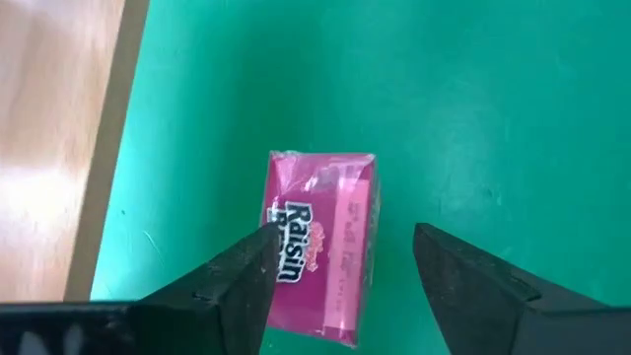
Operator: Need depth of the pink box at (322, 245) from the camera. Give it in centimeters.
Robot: 12.0
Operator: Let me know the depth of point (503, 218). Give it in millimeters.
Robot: 217
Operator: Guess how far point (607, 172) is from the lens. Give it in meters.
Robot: 0.206
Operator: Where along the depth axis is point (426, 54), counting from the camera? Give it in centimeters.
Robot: 24.0
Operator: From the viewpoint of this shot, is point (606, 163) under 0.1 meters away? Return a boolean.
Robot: False
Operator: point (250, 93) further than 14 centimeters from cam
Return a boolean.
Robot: True
